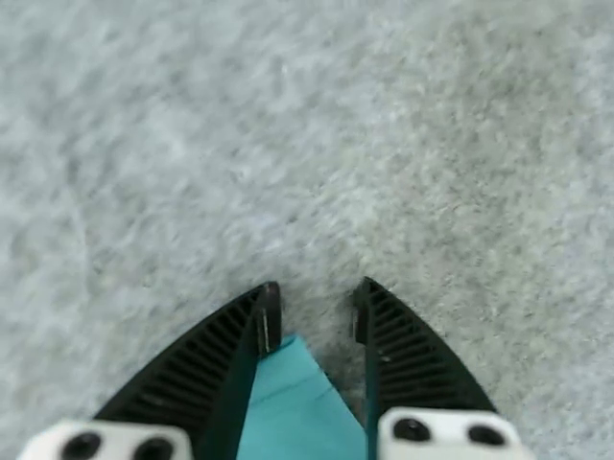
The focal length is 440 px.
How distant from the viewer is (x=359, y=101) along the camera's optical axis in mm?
117

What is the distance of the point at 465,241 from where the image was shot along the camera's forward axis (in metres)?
0.134

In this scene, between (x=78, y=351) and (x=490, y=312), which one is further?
(x=490, y=312)

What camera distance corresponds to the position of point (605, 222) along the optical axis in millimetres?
143

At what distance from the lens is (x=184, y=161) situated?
0.105m

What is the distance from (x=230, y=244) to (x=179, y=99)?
0.038 meters

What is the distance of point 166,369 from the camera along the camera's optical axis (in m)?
0.092

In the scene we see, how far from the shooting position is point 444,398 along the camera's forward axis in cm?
8.4

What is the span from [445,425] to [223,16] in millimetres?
97

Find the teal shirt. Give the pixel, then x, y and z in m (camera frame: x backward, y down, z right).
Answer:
[293, 407], at (-0.123, 0.052, -0.001)

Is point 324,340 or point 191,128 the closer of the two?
point 191,128

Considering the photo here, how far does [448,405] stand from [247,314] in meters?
0.051

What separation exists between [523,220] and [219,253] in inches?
3.72

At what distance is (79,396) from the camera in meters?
0.115

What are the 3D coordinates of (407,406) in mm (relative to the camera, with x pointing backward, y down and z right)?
(-81, 34, 20)

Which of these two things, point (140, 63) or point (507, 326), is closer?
point (140, 63)

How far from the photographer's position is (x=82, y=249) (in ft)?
0.345

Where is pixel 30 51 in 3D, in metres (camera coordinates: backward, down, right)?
(-0.093, -0.037, -0.057)
